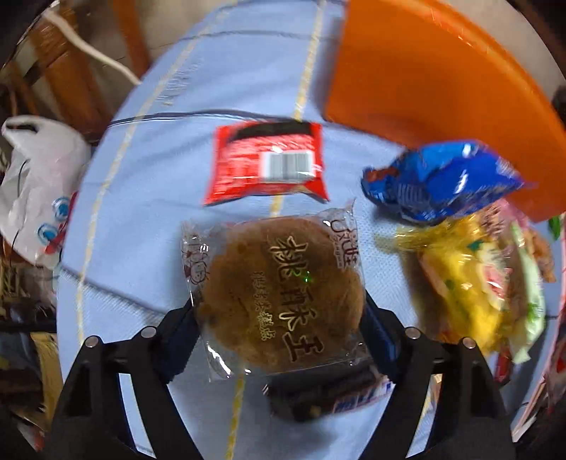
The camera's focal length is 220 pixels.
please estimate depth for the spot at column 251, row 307 9.0 cm
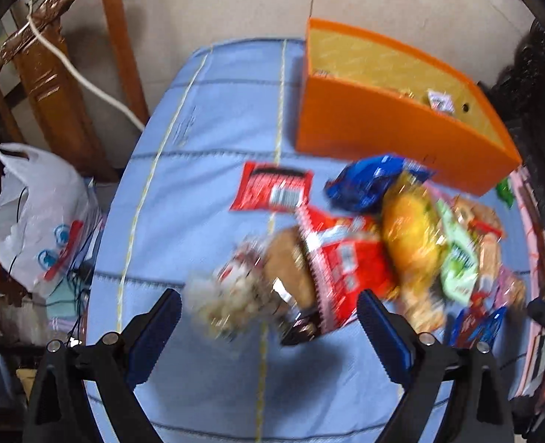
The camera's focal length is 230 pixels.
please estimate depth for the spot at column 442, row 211 19.6 cm
